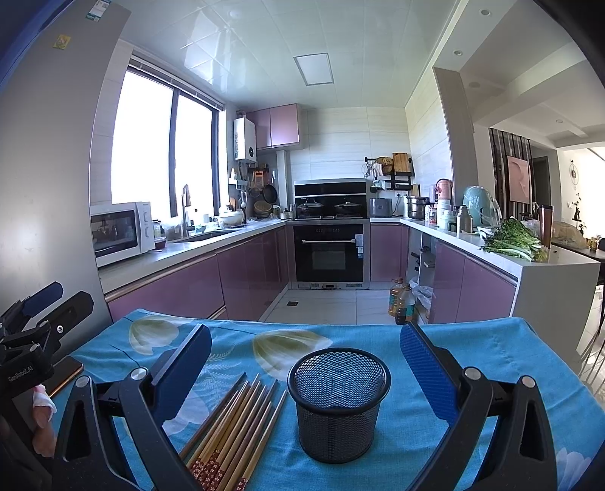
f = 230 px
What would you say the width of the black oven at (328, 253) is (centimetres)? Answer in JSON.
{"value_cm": 82}

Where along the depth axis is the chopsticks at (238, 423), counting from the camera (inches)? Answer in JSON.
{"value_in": 9}

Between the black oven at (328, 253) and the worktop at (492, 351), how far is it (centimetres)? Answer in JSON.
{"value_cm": 231}

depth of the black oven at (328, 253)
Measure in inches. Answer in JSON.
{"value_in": 101}

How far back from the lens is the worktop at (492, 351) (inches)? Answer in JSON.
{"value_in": 11}

